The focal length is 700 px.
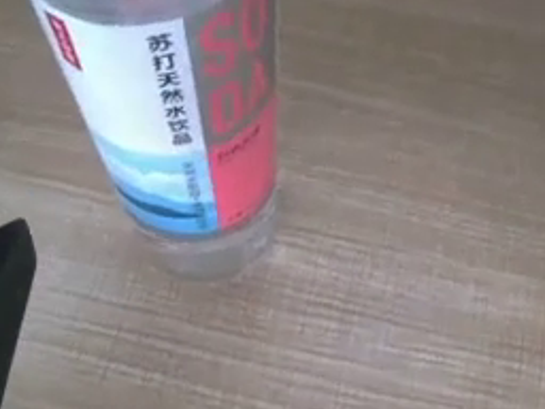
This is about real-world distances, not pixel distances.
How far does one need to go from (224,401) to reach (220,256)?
55mm

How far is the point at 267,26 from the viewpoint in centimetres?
16.4

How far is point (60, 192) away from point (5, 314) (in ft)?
0.63

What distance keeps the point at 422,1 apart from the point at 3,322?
0.28 m

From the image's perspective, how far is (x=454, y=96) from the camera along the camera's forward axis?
30.9 centimetres

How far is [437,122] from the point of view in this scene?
0.30 metres

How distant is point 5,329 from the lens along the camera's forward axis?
103 mm

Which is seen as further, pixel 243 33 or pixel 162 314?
pixel 162 314

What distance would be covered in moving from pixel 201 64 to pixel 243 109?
26 millimetres

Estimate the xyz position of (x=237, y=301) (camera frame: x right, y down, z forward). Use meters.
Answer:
(-0.014, 0.038, 0.270)

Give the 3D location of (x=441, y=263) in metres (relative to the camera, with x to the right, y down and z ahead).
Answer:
(0.067, 0.024, 0.278)

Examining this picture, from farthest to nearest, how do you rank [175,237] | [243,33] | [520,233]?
[520,233], [175,237], [243,33]

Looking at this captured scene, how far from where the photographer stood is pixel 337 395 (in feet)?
0.84

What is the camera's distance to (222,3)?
0.14m

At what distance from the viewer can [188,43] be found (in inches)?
5.72

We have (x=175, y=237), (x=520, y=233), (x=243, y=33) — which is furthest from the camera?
(x=520, y=233)

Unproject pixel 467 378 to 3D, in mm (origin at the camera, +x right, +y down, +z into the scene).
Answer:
(73, 65, 258)

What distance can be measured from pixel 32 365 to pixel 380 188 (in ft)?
0.51

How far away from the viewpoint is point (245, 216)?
0.752 ft

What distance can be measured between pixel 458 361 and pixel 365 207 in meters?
0.07

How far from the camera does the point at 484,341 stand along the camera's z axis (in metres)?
0.26

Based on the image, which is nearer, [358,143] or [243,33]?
[243,33]
